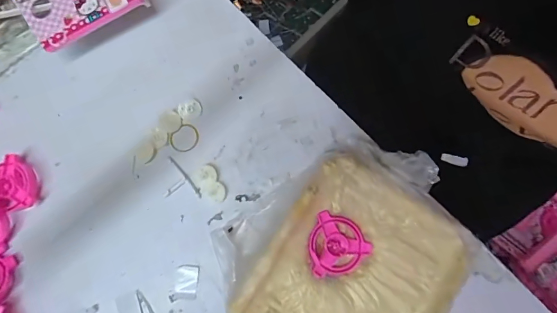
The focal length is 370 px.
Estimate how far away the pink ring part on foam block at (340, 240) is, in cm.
33.6
